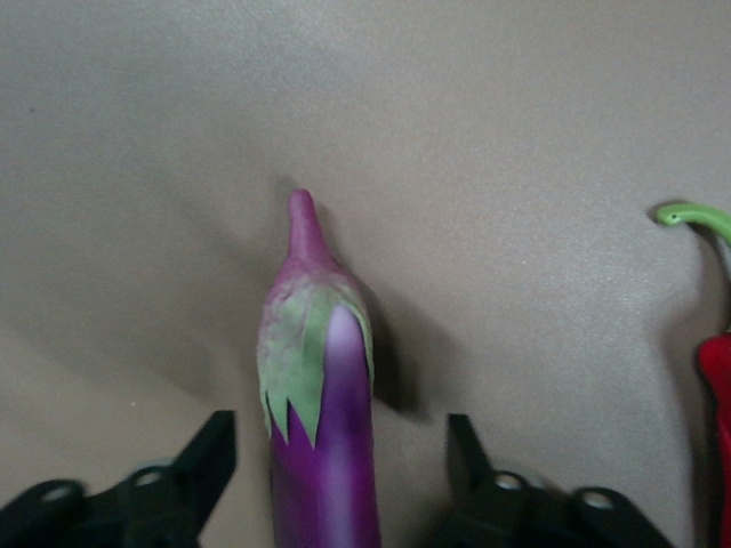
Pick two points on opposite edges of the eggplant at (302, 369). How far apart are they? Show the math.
Actual size ≈ 3.4 cm
Endpoints: (260, 371), (373, 367)
Size in pixels = √((373 - 260)² + (371 - 367)²) = 113 px
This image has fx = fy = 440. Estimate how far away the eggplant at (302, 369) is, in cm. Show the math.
Depth = focal length × actual size / size in pixels = 440 × 3.4 / 113 = 13.2 cm
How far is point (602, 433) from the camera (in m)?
0.161
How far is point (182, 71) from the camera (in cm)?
14.6
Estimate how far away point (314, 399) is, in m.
0.128
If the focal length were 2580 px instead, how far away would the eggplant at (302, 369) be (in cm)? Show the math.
Depth = focal length × actual size / size in pixels = 2580 × 3.4 / 113 = 77.6 cm
